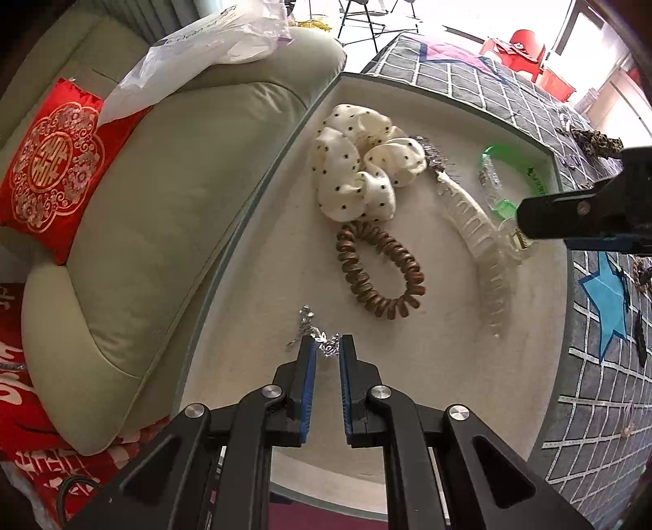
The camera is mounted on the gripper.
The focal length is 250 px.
The camera depth at the point at (277, 392) is 3.1 inches.
Looking at the point at (379, 407) and the point at (151, 115), what sits nearer the lens is the point at (379, 407).
In the real scene, the point at (225, 219) and the point at (277, 392) are separated by 12.7 inches, point to point.
The point at (346, 77) lies at roughly 6.7 inches from the camera.
